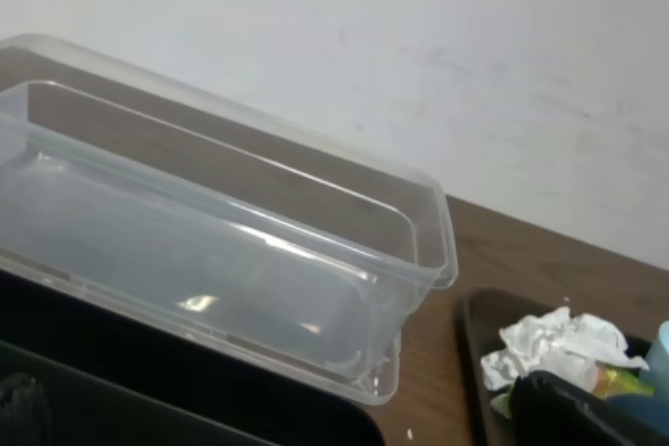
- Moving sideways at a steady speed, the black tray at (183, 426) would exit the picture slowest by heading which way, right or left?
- Right.
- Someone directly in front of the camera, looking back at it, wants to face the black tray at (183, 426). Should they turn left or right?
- Right.
